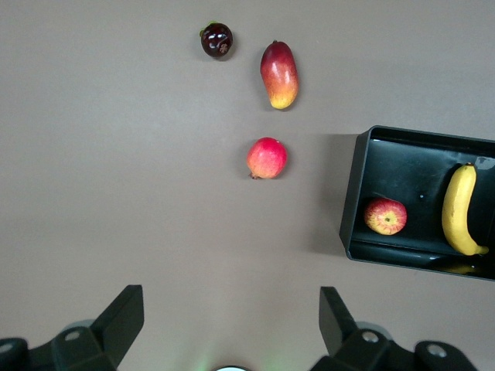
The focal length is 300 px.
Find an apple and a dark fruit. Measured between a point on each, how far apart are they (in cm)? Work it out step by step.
Apple: pixel (384, 215), depth ≈ 55.8 cm
Dark fruit: pixel (217, 39), depth ≈ 55.3 cm
Offset across the image ≈ 45.1 cm
Depth offset = 55.8 − 55.3 = 0.5 cm
Total distance = √(offset across the image² + depth offset²) = √(45.1² + 0.5²) = 45.1 cm
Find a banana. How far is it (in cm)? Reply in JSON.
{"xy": [458, 209], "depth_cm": 57.3}
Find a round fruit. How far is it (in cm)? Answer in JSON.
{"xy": [267, 158], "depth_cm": 55.5}
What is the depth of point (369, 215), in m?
0.57
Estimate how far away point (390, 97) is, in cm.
59.2
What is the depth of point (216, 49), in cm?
56.1
